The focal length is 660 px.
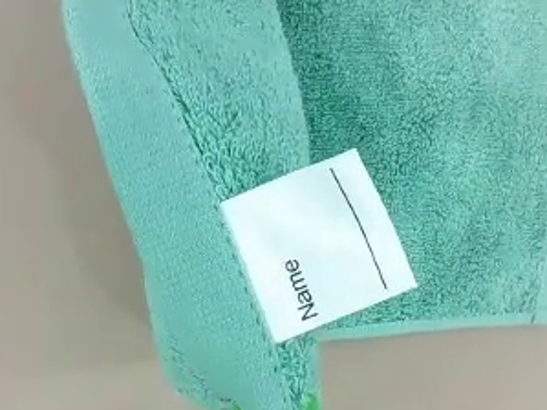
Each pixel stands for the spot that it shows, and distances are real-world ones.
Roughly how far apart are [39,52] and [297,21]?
0.097m

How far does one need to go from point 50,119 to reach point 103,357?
10.3 cm

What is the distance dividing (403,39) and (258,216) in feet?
0.460

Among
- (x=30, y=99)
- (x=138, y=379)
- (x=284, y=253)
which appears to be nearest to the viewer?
(x=284, y=253)

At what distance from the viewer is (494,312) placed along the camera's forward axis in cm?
28.8

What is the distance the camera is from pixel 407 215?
267 mm

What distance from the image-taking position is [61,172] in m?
0.250

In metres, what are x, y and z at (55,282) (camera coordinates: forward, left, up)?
(0.261, 0.089, -0.031)

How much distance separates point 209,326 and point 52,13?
0.504ft

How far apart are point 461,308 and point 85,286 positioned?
16.3 centimetres

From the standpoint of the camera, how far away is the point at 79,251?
25.9cm

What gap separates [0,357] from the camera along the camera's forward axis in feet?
0.876

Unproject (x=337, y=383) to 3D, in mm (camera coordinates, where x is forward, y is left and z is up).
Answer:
(289, -29, -79)

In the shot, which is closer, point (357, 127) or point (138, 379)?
point (357, 127)

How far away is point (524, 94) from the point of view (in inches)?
10.34

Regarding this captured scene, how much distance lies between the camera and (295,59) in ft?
0.803

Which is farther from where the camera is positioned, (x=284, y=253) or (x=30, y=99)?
(x=30, y=99)

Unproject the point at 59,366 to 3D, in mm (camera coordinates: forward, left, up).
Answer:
(271, 93, -69)

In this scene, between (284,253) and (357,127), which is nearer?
(284,253)

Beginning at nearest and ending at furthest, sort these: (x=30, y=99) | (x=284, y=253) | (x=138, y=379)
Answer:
(x=284, y=253)
(x=30, y=99)
(x=138, y=379)

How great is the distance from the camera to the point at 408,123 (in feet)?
0.845

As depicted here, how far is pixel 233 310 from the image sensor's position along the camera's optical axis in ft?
0.450

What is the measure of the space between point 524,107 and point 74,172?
0.185 metres
